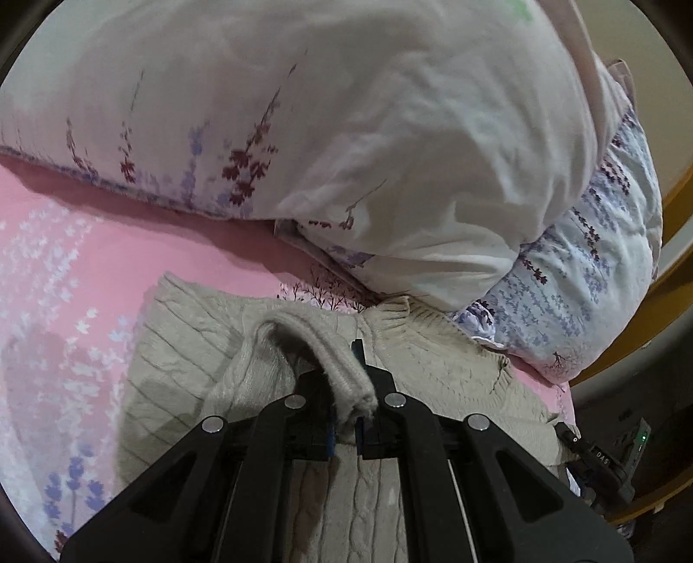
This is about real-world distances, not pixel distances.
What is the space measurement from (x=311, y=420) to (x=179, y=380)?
0.06 meters

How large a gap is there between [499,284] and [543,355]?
0.14 m

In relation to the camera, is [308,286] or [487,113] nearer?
[487,113]

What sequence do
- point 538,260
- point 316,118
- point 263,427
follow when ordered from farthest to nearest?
point 538,260, point 316,118, point 263,427

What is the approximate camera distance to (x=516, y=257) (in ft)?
0.67

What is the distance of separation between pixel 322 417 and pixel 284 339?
47 millimetres

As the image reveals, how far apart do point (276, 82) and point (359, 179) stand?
5.2 cm

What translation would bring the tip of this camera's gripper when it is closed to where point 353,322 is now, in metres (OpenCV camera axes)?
(0.005, -0.010, 0.035)

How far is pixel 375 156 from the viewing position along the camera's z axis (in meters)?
0.10

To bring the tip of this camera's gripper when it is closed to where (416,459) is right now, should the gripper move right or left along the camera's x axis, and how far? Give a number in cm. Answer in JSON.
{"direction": "right", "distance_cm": 1.7}

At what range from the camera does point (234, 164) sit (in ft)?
0.33

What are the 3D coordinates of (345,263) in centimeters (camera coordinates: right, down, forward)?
(0.0, -1.2, 16.6)

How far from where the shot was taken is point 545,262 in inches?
8.45

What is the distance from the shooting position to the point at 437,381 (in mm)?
186

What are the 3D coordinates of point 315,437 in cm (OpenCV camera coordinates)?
(-0.8, 4.3, 6.5)

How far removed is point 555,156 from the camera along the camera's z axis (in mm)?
103

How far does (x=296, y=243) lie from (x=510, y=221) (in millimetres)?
137

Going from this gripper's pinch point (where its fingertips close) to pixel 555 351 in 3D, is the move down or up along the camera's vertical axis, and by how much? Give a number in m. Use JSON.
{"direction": "down", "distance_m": 0.055}

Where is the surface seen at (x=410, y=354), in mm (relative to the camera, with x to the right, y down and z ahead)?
(47, 51, 182)

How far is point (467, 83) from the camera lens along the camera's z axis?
0.236ft

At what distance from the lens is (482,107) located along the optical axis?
0.259 ft

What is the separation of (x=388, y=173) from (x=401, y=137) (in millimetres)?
17

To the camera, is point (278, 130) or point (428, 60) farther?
point (278, 130)

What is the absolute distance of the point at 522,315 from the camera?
0.23 metres

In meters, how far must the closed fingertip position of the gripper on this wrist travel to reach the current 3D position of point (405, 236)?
0.07

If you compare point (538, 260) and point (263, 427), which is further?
point (538, 260)

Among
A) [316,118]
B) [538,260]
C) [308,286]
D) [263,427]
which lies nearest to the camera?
[263,427]
